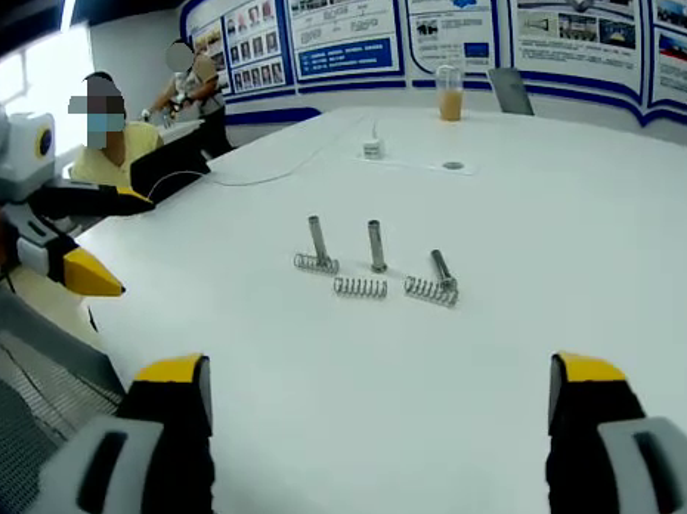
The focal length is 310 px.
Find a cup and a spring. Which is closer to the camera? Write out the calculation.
Cup: at (446, 76), depth ~ 85.3 cm
Spring: at (358, 287), depth ~ 30.0 cm
Compare the depths: 30.0 < 85.3
Closer to the camera: spring
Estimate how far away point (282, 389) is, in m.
0.20
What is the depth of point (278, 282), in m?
0.32
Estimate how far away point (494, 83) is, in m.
1.07
